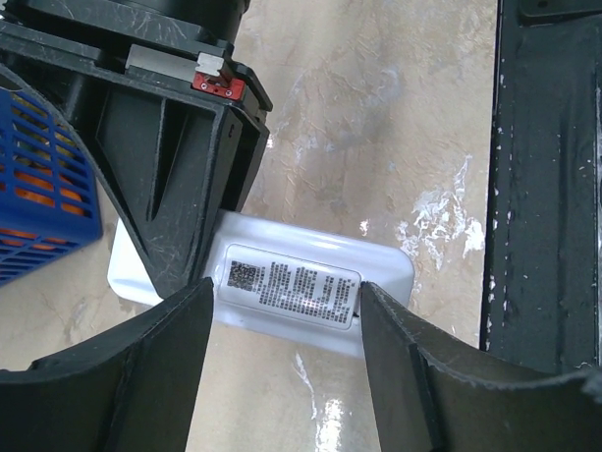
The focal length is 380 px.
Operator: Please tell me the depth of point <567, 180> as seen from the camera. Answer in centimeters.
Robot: 25.0
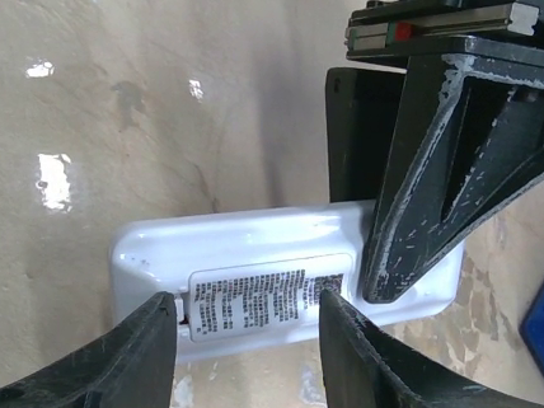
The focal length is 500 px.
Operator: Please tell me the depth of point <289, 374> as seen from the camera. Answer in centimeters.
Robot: 24.1
